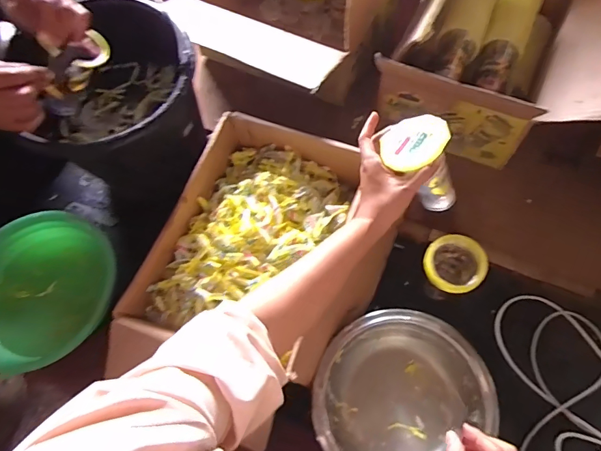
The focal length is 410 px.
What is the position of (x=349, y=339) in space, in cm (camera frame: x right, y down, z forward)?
(6.8, 15.6, 55.4)

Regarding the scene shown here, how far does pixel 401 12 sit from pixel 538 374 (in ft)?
2.306

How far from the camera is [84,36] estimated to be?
1.855 ft

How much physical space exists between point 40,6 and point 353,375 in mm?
618

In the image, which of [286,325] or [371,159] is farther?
[371,159]

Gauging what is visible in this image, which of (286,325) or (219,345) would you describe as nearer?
(219,345)

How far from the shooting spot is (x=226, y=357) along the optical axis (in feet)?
1.089

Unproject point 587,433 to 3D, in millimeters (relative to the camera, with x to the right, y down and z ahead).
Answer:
(387, 280, 533)

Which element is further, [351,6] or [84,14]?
[351,6]

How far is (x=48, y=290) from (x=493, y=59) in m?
0.807

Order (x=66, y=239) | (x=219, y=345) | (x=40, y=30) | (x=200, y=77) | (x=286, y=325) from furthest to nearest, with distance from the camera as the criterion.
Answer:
1. (x=200, y=77)
2. (x=66, y=239)
3. (x=40, y=30)
4. (x=286, y=325)
5. (x=219, y=345)

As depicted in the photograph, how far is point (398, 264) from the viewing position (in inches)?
26.06

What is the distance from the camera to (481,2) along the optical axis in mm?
710

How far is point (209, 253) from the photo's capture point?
0.556m

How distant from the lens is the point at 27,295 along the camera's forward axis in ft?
2.159

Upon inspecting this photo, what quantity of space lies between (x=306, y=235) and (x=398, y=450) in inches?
12.34

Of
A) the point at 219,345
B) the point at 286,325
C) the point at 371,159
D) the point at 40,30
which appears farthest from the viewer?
the point at 40,30

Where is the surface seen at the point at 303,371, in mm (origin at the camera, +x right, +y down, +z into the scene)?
(5, 193, 539)

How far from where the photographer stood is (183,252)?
598 millimetres

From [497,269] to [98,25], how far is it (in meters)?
0.732

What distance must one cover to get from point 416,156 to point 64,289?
1.887ft

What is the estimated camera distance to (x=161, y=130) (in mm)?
706

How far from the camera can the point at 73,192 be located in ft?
2.482
